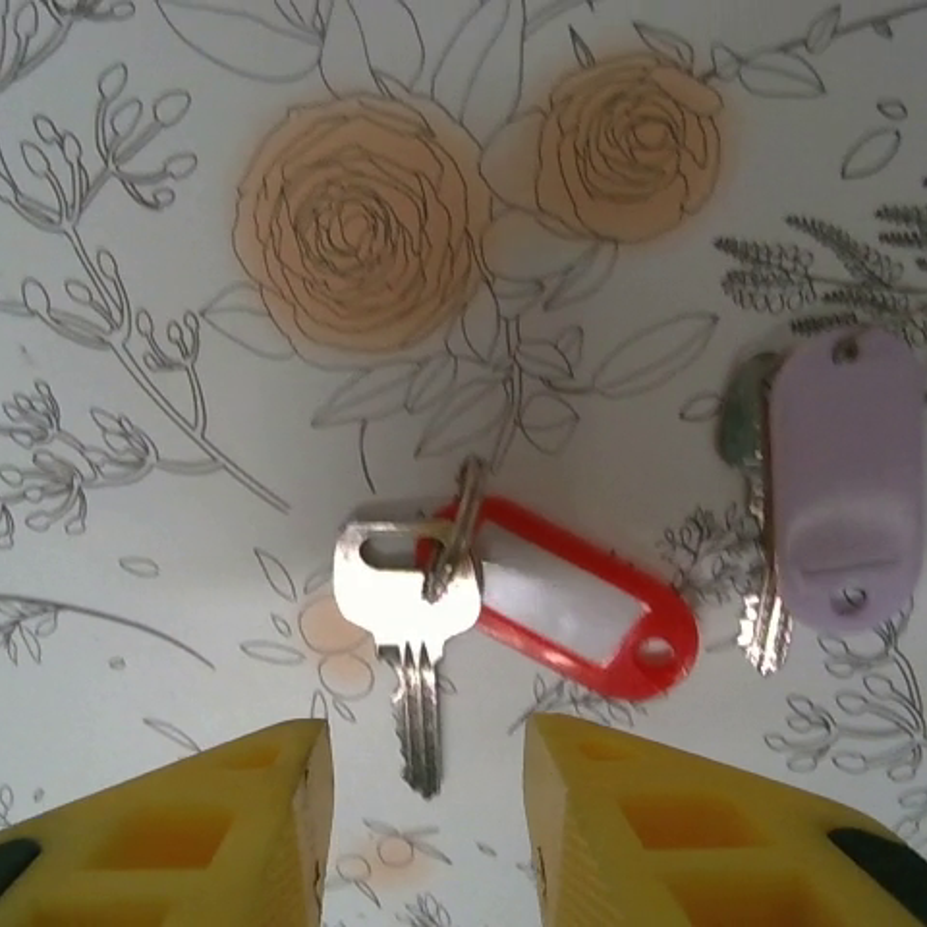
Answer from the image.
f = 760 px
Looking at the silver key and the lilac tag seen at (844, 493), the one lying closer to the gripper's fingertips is the silver key.
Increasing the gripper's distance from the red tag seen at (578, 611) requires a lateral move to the left.
